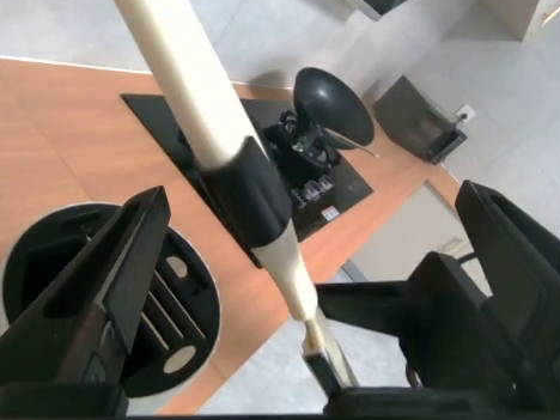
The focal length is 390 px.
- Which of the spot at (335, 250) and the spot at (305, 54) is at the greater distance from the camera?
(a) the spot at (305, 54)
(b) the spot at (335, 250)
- (a) the spot at (305, 54)
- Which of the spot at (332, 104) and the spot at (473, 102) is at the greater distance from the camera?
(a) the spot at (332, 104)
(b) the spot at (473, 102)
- (b) the spot at (473, 102)
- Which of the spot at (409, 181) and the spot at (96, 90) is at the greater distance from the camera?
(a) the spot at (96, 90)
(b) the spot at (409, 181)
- (b) the spot at (409, 181)
